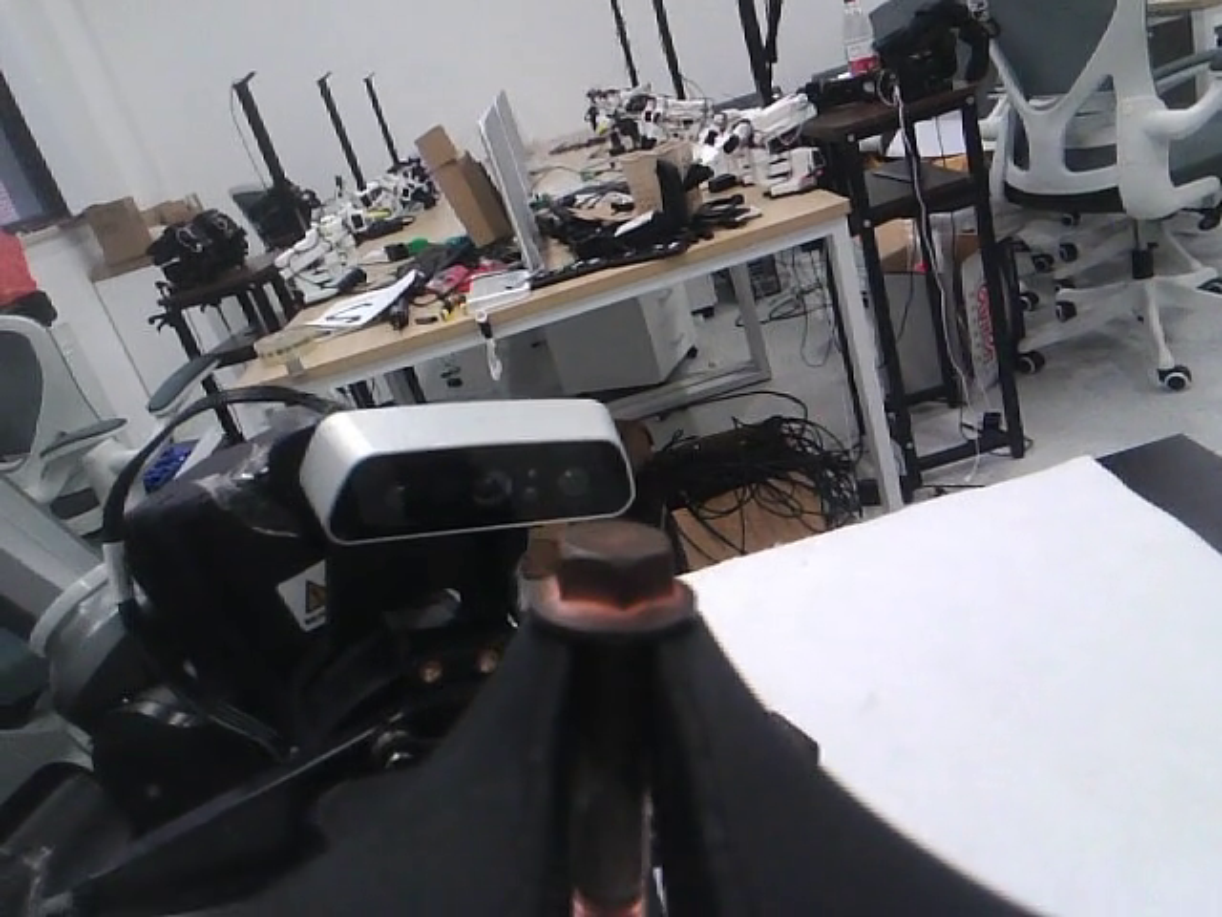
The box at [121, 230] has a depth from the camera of 4.27 m.
